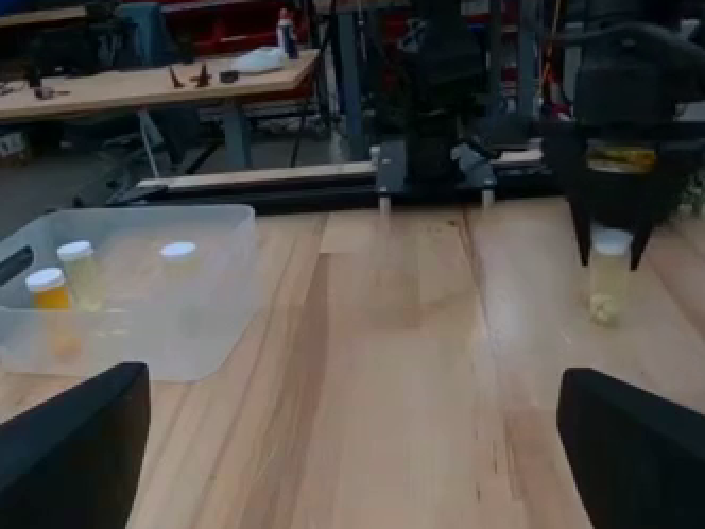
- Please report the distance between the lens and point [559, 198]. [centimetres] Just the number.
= 72.5
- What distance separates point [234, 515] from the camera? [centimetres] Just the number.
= 34.1
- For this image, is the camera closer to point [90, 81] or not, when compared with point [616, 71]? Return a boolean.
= False
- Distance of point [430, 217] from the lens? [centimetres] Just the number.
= 71.0
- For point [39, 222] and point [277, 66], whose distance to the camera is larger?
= point [277, 66]
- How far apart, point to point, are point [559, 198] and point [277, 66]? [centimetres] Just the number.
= 175.1
